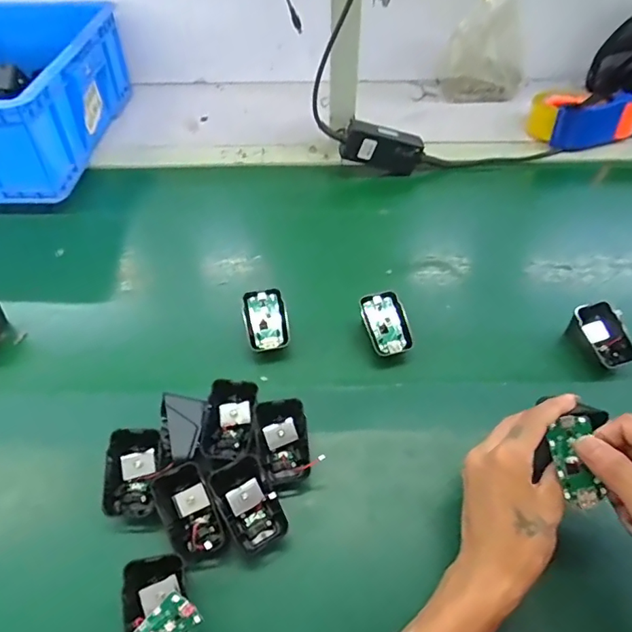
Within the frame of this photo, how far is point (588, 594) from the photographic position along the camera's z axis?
0.38 metres

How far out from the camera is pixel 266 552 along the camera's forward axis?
15.77 inches

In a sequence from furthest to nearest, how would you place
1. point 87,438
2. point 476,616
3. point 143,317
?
point 143,317
point 87,438
point 476,616

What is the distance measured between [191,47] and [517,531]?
93.6cm

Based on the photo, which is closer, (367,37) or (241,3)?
(241,3)

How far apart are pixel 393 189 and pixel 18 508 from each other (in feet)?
2.09

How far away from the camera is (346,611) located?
0.39 metres

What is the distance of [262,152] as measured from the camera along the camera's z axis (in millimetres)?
766

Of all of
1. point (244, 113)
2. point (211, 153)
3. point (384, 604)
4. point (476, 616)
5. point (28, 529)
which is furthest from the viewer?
point (244, 113)

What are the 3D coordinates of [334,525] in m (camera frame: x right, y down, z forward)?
(0.016, 0.178, 0.415)

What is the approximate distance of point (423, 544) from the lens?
409 millimetres

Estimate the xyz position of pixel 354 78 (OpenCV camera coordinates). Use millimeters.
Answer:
(52, -320, 657)

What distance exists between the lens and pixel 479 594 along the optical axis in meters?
0.32

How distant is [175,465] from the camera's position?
39.9 centimetres

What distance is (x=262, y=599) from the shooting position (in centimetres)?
38.6

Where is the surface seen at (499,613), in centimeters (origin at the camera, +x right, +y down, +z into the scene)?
(11.9, 19.3, 31.6)

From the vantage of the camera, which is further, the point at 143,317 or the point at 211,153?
the point at 211,153

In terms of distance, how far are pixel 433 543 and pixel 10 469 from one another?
0.40 meters

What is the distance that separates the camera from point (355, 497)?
42.3 cm

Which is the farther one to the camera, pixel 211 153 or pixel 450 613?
pixel 211 153

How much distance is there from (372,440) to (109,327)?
0.35m

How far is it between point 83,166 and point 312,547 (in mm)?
630

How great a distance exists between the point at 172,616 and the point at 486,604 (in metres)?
0.21
